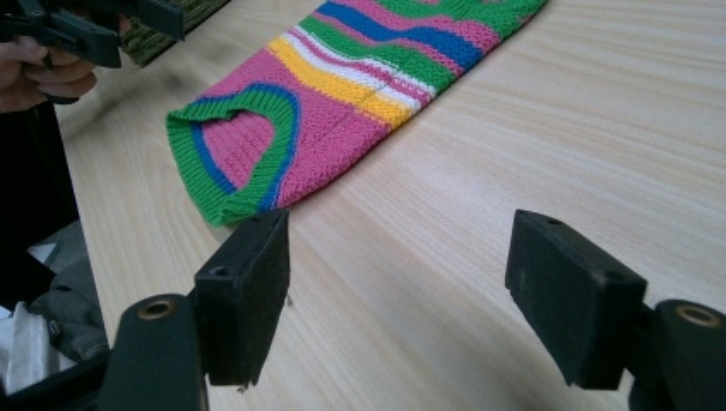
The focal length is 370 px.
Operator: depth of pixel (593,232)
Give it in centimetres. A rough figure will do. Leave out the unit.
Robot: 13
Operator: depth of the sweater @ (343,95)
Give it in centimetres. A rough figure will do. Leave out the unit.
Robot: 21
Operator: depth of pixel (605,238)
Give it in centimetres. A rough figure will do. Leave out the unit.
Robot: 12
